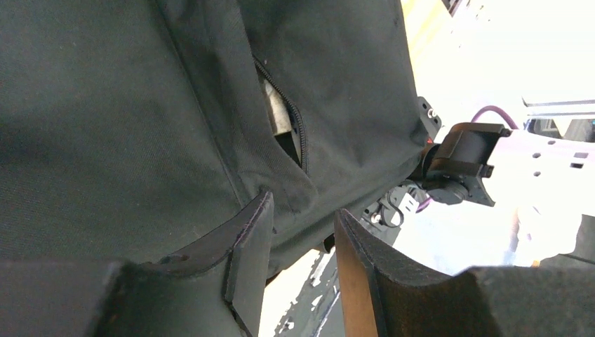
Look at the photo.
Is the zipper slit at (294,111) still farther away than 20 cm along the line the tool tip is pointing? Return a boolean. False
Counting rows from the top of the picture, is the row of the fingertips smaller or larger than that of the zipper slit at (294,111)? The row number is larger for the fingertips.
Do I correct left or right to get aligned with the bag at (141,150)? Left, that's it.
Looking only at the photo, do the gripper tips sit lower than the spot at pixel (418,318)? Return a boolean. False.
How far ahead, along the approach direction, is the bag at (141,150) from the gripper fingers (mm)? Looks like 50 mm.
